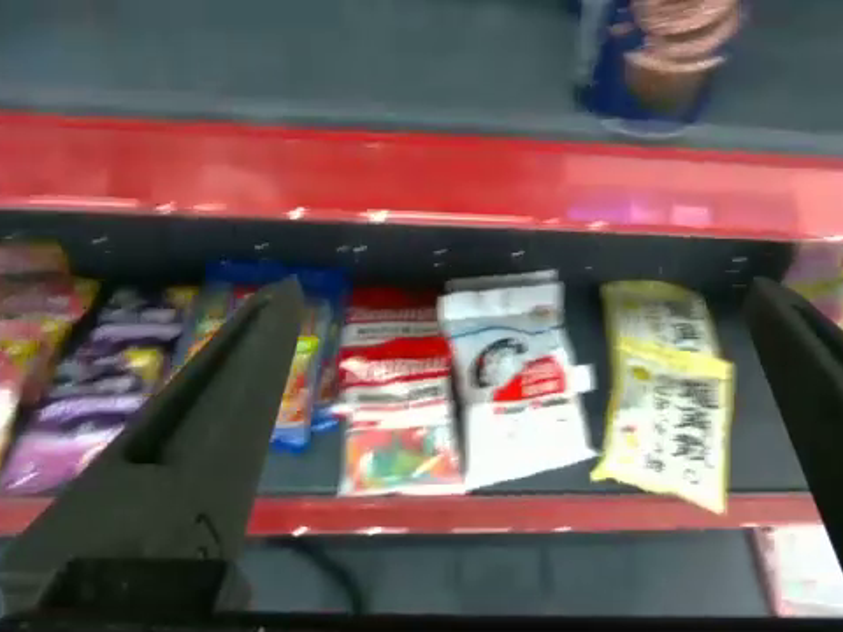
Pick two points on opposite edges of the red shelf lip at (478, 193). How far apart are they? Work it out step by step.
Actual span: about 3.9 cm
Opposite edges: (477, 225), (481, 137)
Span in pixels = sqrt((481 - 477)^2 + (225 - 137)^2) = 88 px
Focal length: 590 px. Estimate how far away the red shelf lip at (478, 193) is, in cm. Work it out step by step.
Depth = focal length * actual span / span in pixels = 590 * 3.9 / 88 = 26.1 cm
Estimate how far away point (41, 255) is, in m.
0.709
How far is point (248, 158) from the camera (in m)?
0.256
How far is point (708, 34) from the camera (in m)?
0.237
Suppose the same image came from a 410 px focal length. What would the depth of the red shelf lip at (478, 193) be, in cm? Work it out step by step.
Depth = focal length * actual span / span in pixels = 410 * 3.9 / 88 = 18.2 cm
